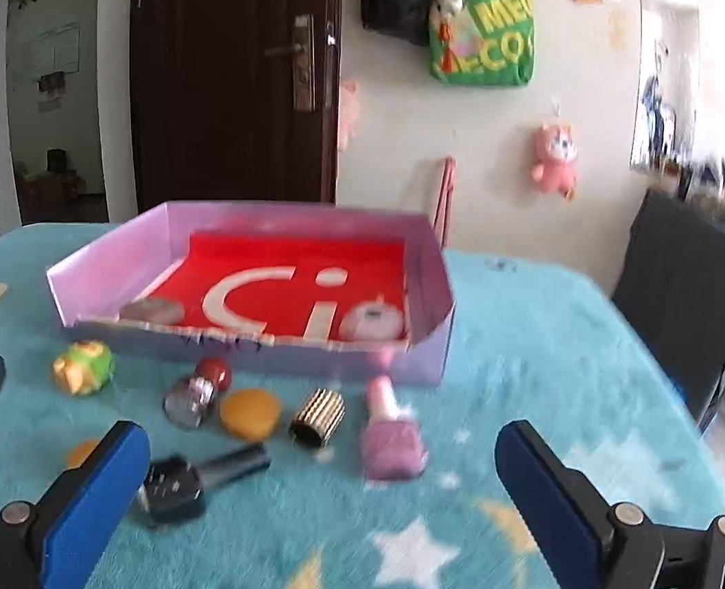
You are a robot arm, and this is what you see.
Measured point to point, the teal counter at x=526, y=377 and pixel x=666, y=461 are 13cm apart.
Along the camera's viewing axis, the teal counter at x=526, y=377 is 30cm out.
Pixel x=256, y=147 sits 110cm from the camera.
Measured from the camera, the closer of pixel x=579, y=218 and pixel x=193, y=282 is pixel x=193, y=282.
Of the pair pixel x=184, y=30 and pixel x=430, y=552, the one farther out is pixel x=184, y=30.
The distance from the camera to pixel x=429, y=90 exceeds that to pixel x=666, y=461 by 100cm.
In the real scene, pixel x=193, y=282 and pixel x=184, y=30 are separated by 107cm, point to point.
